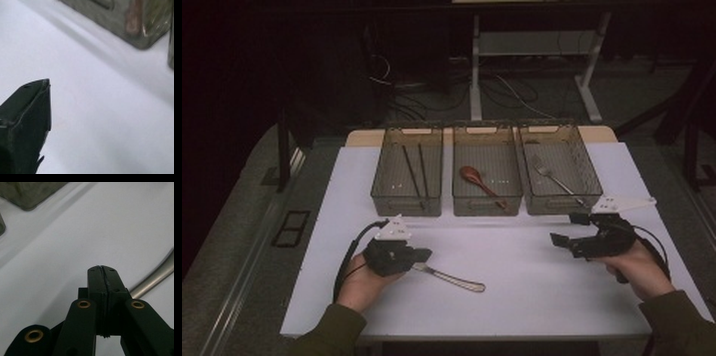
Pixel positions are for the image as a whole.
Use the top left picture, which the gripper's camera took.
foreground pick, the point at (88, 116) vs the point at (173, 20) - the point at (173, 20)
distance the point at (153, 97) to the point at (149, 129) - 1.1 inches
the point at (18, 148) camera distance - 2.7 inches
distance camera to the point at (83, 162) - 6.7 inches
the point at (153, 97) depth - 7.4 inches
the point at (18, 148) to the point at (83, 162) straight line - 4.3 inches
